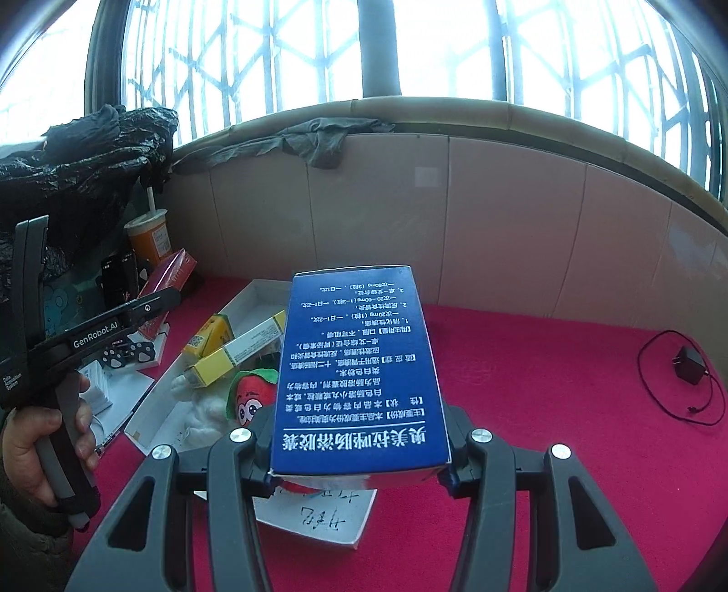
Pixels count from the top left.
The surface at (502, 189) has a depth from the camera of 31 centimeters.
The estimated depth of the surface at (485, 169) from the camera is 30 centimeters.
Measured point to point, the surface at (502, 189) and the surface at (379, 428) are 35 centimeters apart.
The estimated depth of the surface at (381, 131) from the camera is 32 centimeters.
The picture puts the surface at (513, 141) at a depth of 29 centimeters.
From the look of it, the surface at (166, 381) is 26 centimeters from the camera.
